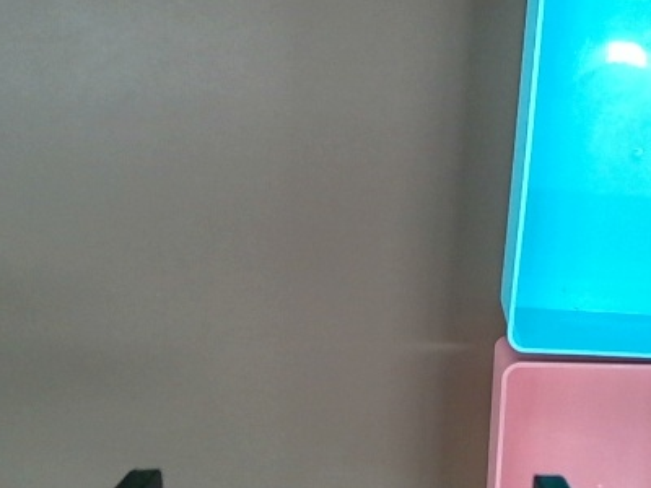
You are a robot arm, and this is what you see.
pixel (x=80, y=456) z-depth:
65.3 cm
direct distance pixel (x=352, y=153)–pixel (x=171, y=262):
19.8 cm
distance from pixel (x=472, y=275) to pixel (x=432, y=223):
6.2 cm
